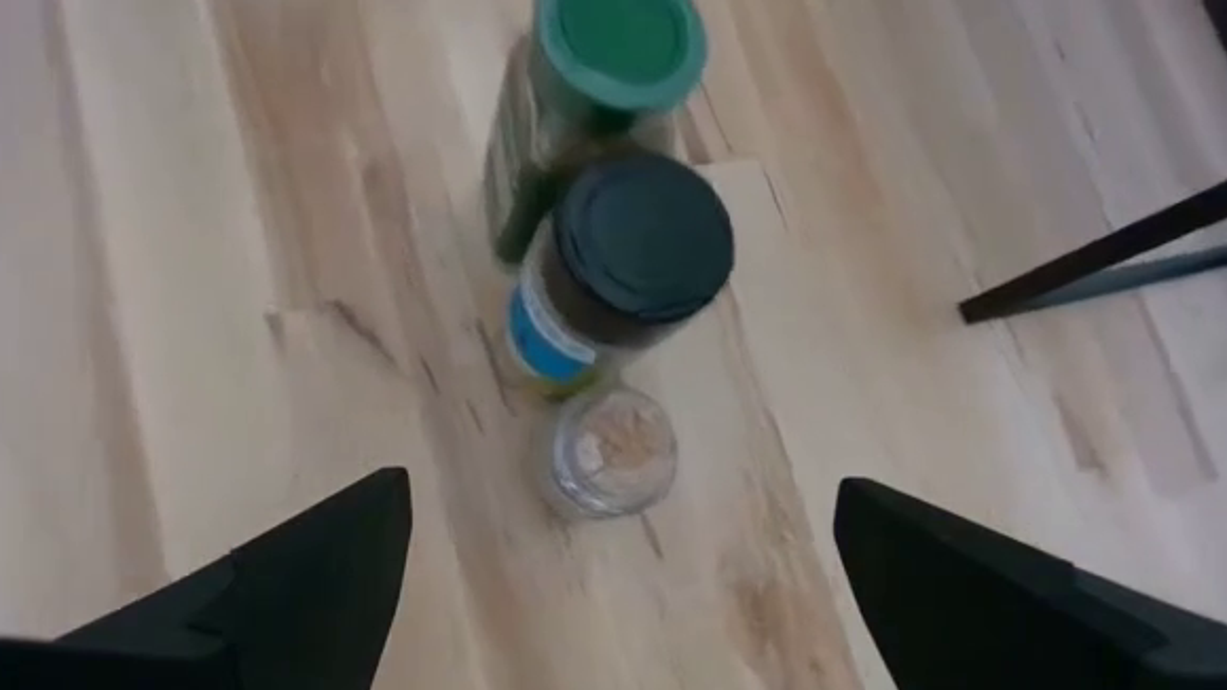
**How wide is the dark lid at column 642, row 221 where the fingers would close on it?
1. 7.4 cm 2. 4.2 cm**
2. 4.2 cm

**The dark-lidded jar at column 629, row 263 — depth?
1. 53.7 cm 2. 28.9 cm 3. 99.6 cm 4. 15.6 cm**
4. 15.6 cm

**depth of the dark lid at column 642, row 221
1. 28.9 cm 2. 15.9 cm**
2. 15.9 cm

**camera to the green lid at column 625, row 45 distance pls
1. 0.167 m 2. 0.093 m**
1. 0.167 m

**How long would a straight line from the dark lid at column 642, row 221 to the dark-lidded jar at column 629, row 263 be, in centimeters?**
1.1 cm

